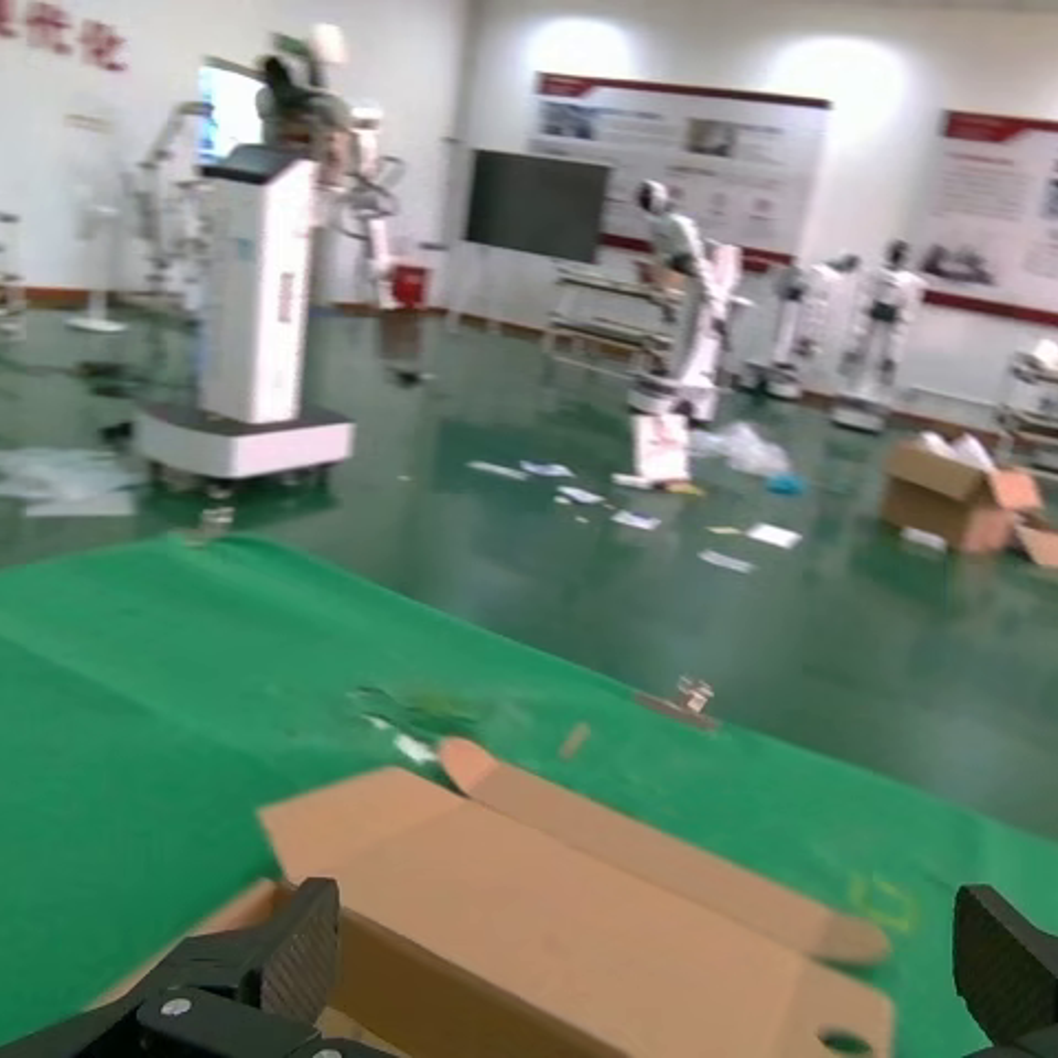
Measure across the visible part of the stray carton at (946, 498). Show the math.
True size ≈ 57.4 cm
Edge pixels: (888, 482), (1015, 518)
Apparent size = sqrt((1015 - 888)^2 + (518 - 482)^2) = 132 px
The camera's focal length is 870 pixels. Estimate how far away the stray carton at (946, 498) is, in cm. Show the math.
Depth = focal length * true size / apparent size = 870 * 57.4 / 132 = 378.3 cm
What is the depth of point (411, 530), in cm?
309.9
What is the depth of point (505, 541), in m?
3.154
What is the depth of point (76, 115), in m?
5.052
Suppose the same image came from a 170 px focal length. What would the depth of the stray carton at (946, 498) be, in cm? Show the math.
Depth = focal length * true size / apparent size = 170 * 57.4 / 132 = 73.9 cm
